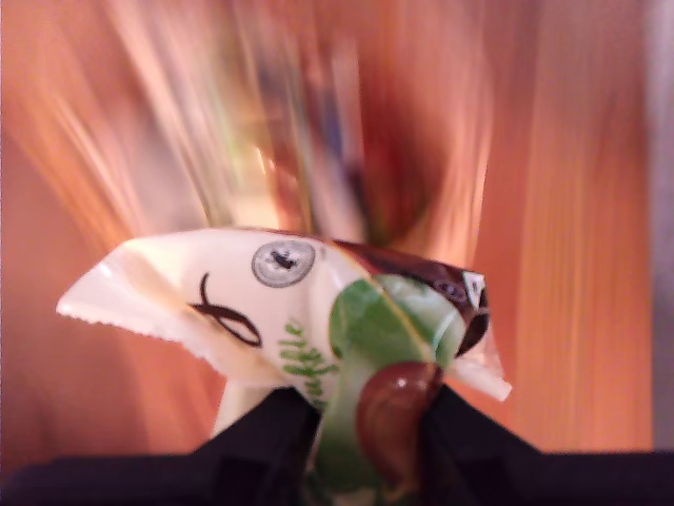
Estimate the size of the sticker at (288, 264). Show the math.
Actual span ≈ 1.3 cm
Edge pixels: (252, 264), (312, 264)
Span in the image = 312 − 252 = 60 px
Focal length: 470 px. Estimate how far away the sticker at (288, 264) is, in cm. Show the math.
Distance from the camera = focal length × actual span / span in the image = 470 × 1.3 / 60 = 10.2 cm
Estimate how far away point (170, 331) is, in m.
0.099
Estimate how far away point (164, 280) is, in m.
0.103
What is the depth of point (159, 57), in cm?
27.9
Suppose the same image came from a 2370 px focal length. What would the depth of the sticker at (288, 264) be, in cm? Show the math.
Distance from the camera = focal length × actual span / span in the image = 2370 × 1.3 / 60 = 51.4 cm
